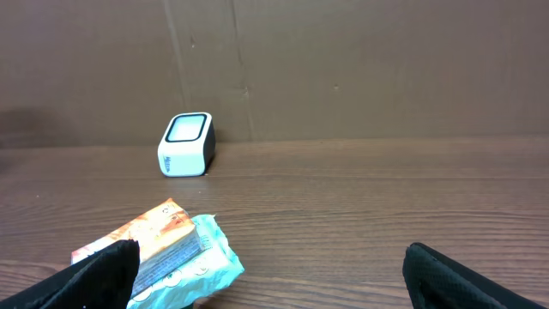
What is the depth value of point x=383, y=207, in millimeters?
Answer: 393 millimetres.
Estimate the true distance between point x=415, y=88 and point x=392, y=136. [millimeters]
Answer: 105 millimetres.
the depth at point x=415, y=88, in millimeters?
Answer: 542 millimetres.
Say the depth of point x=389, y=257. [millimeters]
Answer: 314 millimetres.
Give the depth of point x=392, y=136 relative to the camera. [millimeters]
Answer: 592 millimetres.
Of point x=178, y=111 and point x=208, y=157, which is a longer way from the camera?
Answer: Point x=178, y=111.
